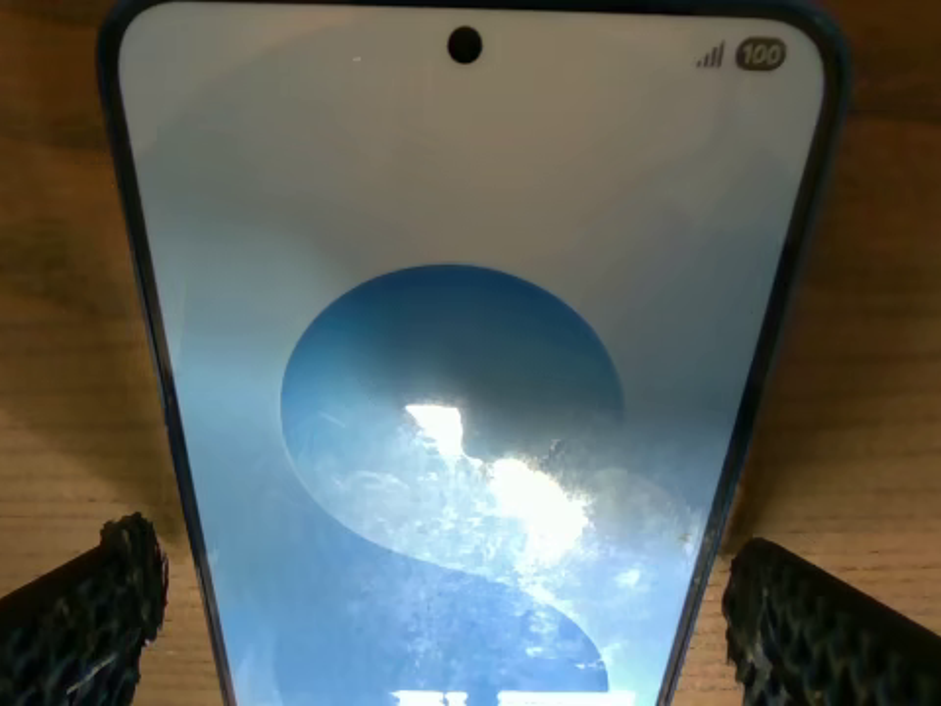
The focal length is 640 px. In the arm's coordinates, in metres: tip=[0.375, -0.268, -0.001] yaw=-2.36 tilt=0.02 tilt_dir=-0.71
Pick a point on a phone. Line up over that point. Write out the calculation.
Phone: pixel (471, 199)
Going straight down, the gripper lands at: (436, 579)
Gap right in the picture ~ 0.003 m
Gap up in the picture ~ 0.057 m
Picture right, in the arm's axes = (cos(yaw), sin(yaw)) = (cos(-2.36), sin(-2.36)) = (-0.710, -0.704)
Picture up, in the arm's axes = (-sin(yaw), cos(yaw)) = (0.704, -0.710)
Move = gap right * picture right + gap up * picture up = 0.003 * (-0.710, -0.704) + 0.057 * (0.704, -0.710) = (0.038, -0.043) m
New position = tip + move = (0.375, -0.268) + (0.038, -0.043) = (0.413, -0.311) m
Length of the move = sqrt(0.038**2 + (-0.043)**2) = 0.057 m
Lined up already (within 0.02 m)? 0.057 >= 0.02, so no
